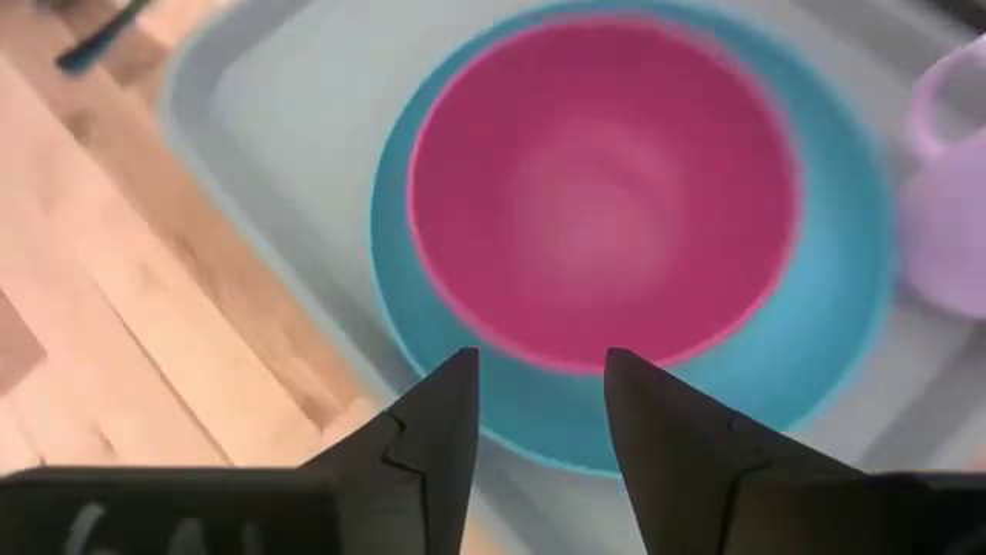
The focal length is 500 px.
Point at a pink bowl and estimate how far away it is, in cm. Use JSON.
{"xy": [604, 184], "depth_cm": 24.7}
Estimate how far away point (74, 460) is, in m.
0.27
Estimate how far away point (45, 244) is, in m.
0.30
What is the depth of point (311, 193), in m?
0.30
